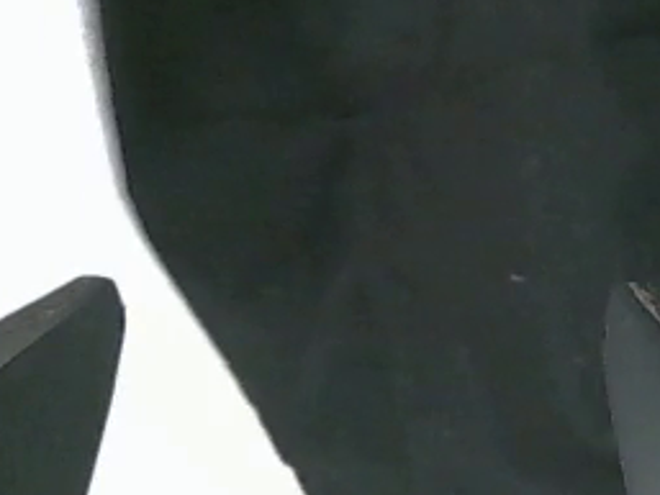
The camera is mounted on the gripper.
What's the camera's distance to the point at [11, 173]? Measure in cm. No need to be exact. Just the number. 28
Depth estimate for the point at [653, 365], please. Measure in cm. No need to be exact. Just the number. 12
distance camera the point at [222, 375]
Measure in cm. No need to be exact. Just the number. 33
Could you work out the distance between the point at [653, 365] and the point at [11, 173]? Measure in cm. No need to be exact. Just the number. 21
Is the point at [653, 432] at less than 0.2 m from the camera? yes
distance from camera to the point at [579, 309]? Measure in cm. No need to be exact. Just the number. 32
